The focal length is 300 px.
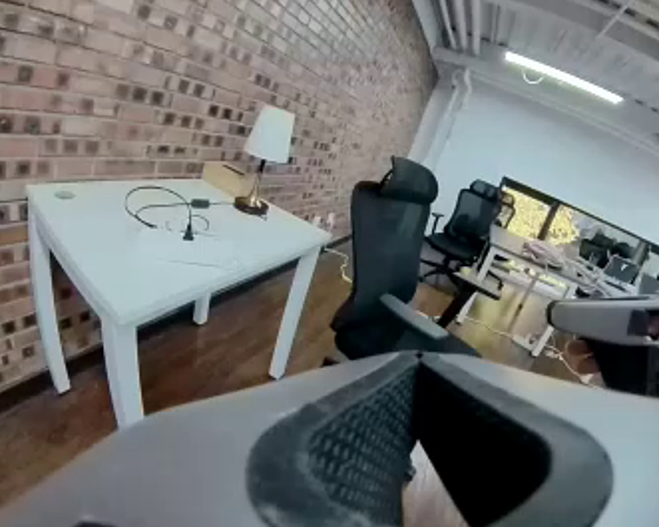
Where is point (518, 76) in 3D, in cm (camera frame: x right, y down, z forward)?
(209.9, -215.3, 255.7)

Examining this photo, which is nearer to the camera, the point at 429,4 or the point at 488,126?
the point at 429,4

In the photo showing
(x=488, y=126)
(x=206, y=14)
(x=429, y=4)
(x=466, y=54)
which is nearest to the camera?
(x=206, y=14)

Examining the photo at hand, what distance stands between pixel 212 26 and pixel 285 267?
5.859 ft

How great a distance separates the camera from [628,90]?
1.995 m

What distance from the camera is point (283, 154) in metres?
1.034

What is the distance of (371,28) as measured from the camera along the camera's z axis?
1658mm

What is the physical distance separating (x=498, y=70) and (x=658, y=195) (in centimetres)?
296.8

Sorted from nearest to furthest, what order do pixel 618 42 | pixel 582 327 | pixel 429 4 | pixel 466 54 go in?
pixel 582 327
pixel 618 42
pixel 429 4
pixel 466 54

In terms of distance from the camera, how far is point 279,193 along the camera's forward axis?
1.853 m

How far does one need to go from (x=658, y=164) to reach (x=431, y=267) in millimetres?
3627

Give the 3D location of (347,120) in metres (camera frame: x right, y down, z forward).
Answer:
(0.098, -1.062, 2.092)

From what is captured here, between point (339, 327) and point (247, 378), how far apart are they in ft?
1.958

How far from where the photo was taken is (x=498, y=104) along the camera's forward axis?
318.4 centimetres

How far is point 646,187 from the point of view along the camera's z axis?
8.374ft

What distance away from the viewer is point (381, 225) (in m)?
1.153

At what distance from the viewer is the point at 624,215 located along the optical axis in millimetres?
2819

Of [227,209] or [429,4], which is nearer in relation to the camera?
[227,209]

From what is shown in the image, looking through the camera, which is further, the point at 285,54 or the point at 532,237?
the point at 532,237

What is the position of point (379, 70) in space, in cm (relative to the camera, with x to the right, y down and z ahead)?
(33.2, -153.7, 207.6)

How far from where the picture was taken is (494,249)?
6.896ft

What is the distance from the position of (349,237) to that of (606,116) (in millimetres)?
3473

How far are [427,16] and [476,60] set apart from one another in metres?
0.960
